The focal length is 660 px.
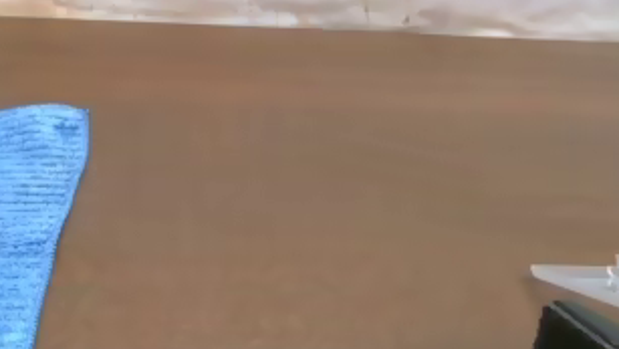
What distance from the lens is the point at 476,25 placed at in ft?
2.172

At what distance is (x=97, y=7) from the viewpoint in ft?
1.921

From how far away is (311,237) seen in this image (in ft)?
1.262

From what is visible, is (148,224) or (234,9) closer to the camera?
(148,224)

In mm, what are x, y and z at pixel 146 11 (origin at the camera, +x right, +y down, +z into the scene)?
(-155, -155, 596)

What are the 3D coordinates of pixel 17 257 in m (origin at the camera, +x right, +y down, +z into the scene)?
(-0.152, 0.044, 0.329)

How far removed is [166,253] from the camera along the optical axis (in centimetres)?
35.5

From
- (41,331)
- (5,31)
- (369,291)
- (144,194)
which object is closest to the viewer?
(41,331)

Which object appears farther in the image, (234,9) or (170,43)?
(234,9)

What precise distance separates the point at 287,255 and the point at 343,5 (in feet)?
1.090

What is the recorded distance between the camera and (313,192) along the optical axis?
1.375ft

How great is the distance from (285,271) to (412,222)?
92 mm

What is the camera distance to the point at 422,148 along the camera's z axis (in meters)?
0.478

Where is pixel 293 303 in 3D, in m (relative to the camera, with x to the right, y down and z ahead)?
(-0.009, 0.064, 0.342)

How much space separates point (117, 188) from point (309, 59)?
24.2 cm

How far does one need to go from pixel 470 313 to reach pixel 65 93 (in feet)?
1.032

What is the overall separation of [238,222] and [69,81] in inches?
7.94

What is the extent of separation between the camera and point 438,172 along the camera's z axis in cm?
45.7

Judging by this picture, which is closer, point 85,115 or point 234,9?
point 85,115

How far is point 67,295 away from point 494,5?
50.2 cm

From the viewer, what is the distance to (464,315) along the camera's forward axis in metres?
0.354

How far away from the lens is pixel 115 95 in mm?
480

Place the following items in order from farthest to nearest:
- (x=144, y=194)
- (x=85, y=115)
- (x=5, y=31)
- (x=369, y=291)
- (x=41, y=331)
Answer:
1. (x=5, y=31)
2. (x=85, y=115)
3. (x=144, y=194)
4. (x=369, y=291)
5. (x=41, y=331)
